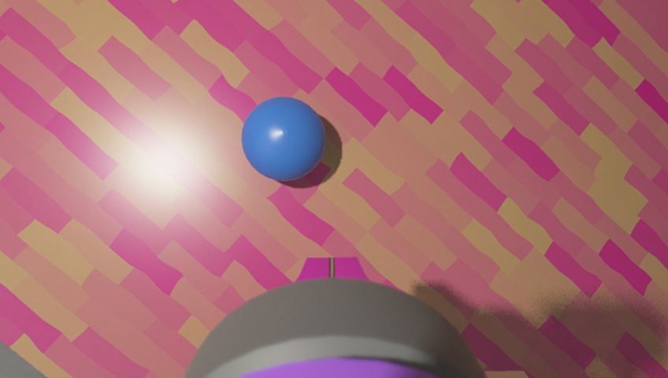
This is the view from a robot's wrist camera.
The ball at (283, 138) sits 0.298 m from the camera.
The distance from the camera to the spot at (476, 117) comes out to 0.390 m.
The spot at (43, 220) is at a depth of 0.335 m.
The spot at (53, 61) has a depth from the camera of 0.341 m.
